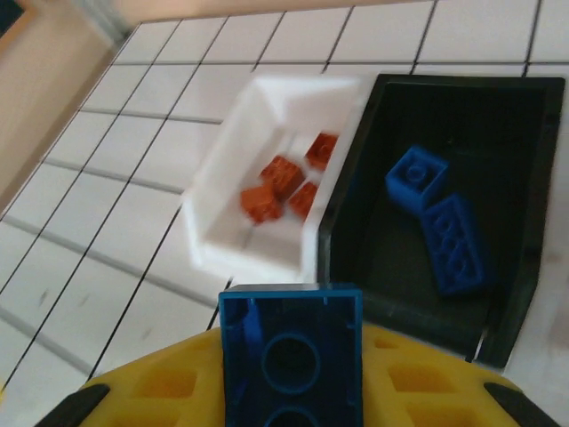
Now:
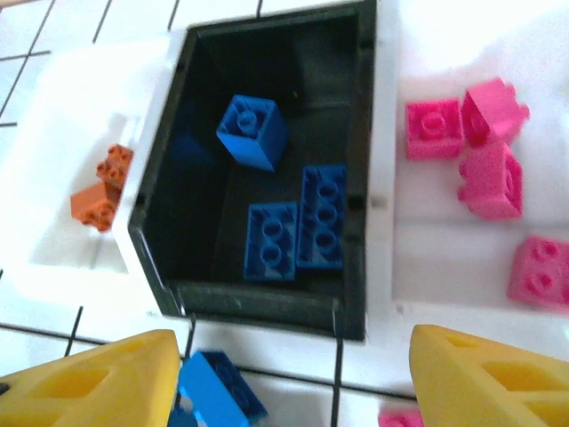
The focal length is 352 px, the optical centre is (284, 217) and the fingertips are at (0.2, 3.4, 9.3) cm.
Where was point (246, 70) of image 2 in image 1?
[418, 117]
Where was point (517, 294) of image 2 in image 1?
out of view
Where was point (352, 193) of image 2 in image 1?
[528, 245]
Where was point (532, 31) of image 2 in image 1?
out of view
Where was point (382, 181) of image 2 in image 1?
[559, 240]
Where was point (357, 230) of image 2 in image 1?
[531, 276]
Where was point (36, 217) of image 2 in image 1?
[215, 203]
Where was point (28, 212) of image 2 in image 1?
[212, 198]
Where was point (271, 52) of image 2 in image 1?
[449, 106]
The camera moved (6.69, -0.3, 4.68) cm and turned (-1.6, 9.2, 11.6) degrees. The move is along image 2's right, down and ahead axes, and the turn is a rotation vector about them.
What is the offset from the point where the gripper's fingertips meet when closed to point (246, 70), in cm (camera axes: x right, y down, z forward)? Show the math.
Same point in image 1: (418, 117)
Lens distortion: small
With the camera's turn undone = (418, 117) rotated by (1.6, -9.2, -11.6) degrees = (335, 92)
Shift in x = 335 - 246 = 89 px
Pixels from centre = 335 - 284 = 51 px
Depth = (focal length * move right - pixels from centre * move ahead) / shift = (352 * 6.69 - 51 * 4.68) / 89 = (2354.88 - 238.68) / 89 = 2116.2 / 89 = 23.8 cm
Right of the camera = (x - centre x) * depth / focal length = (246 - 284) * 23.8 / 352 = -2.6 cm
Down from the camera = (y - centre y) * depth / focal length = (70 - 217) * 23.8 / 352 = -9.9 cm
Offset = (right, down, depth) - fingertips = (-2.6, -9.9, 23.8) - (0.2, 3.4, 9.3) = (-2.8, -13.3, 14.5) cm
Is that point where the fingertips would close? no
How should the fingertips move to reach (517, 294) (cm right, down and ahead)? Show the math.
Same point in image 1: out of view, so can't triangulate
Depth ~ 17.6 cm
Right of the camera ~ 11.8 cm
Down from the camera ~ 3.9 cm
Offset = (right, down, depth) - fingertips = (11.8, 3.9, 17.6) - (0.2, 3.4, 9.3) = (11.6, 0.5, 8.3) cm
Is that point where the fingertips would close? no
